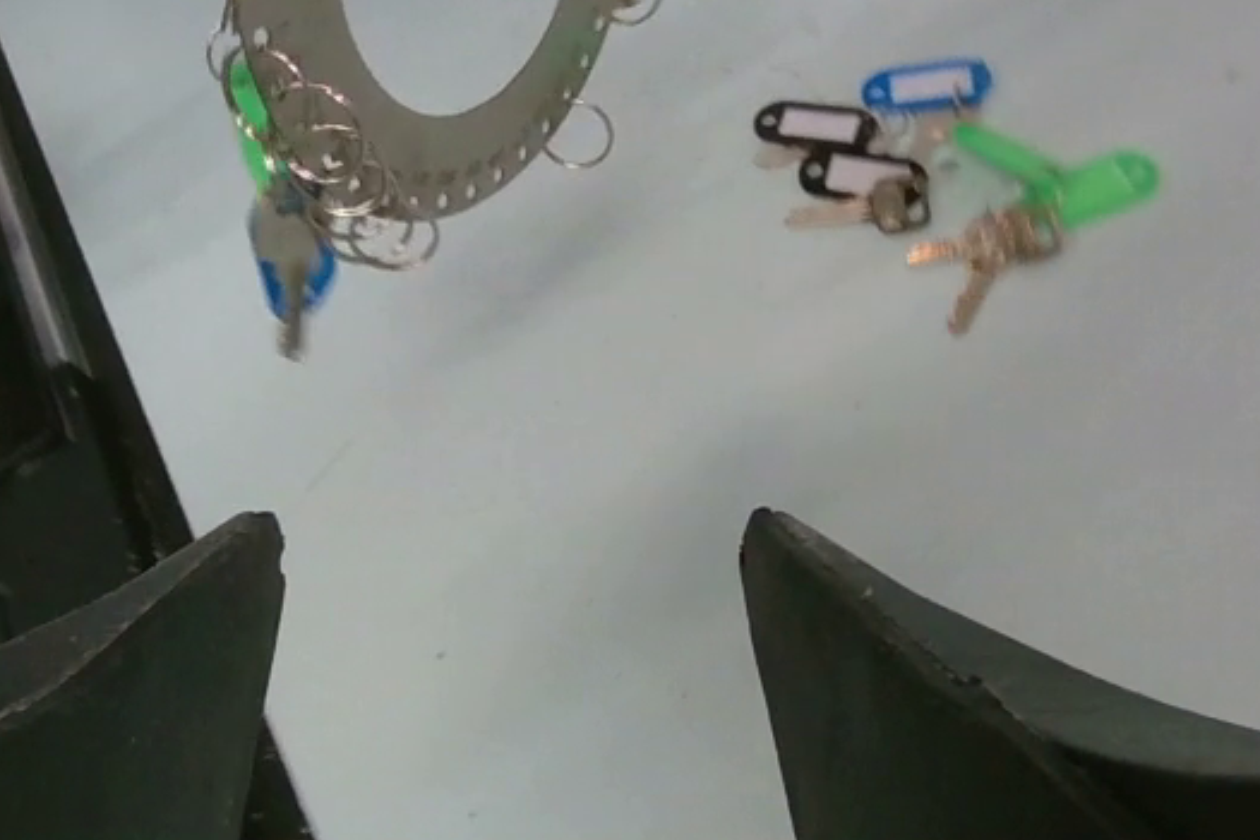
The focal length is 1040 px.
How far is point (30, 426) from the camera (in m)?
0.45
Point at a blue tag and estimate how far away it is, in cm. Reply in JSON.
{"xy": [913, 87], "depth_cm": 41.1}
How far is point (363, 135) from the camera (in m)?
0.23
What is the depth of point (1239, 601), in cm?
30.5
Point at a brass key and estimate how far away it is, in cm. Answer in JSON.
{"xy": [1011, 236], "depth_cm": 37.1}
